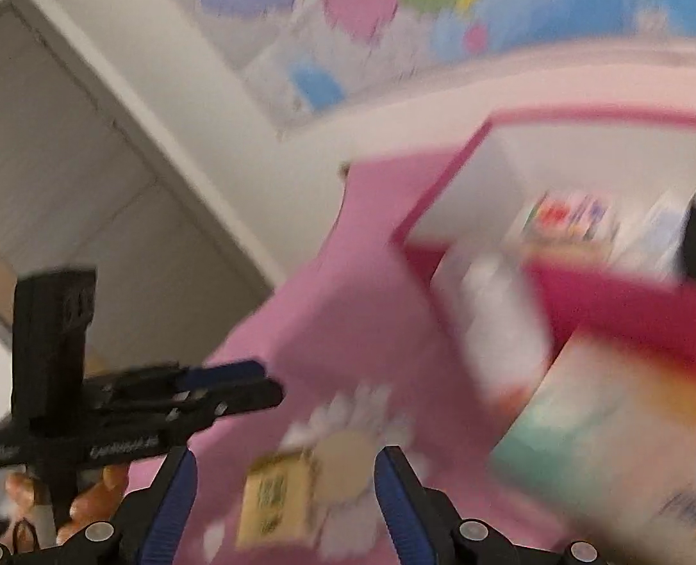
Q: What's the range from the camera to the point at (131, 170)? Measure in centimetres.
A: About 121.0cm from the camera.
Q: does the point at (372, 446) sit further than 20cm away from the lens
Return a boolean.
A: True
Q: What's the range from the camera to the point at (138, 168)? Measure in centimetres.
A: Looks like 122.2cm.
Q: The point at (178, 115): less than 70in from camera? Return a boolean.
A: True
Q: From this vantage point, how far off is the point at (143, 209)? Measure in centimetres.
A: Around 125.3cm.
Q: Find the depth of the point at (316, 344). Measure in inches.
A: It's 15.3in away.
